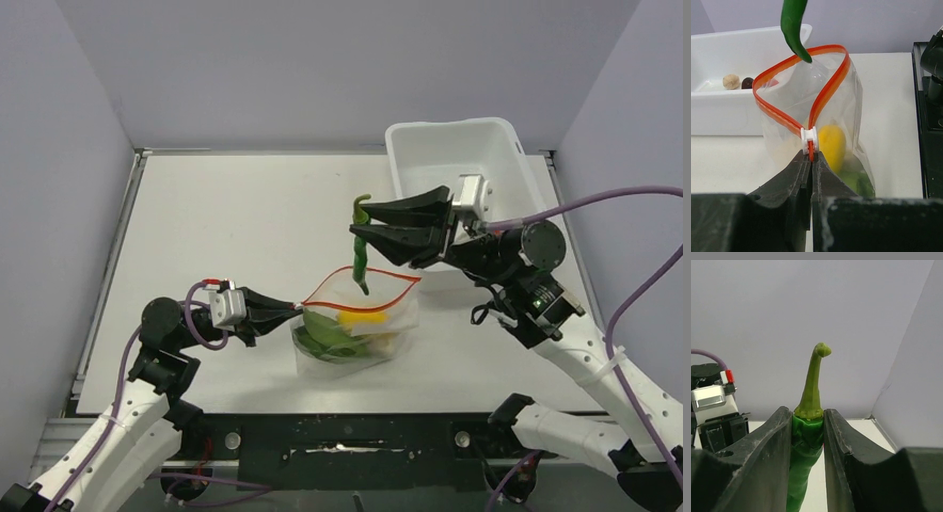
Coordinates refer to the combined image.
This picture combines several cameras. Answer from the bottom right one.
Of the pepper at pixel (805, 441) and the spot at pixel (835, 389), is the latter farther from the camera? Return a boolean.
true
Is it the spot at pixel (832, 401) or the spot at pixel (698, 368) that's farther from the camera? Answer in a sentence.
The spot at pixel (832, 401) is the farther one.
Check whether the spot at pixel (797, 464) lies at a greater depth than the spot at pixel (832, 304). Return a boolean.
false
Say the depth of the spot at pixel (933, 298). Tell me briefly.
About 0.771 m.
What's the depth of the spot at pixel (842, 274) in this frame? Answer in a sentence.
That's 0.695 m.
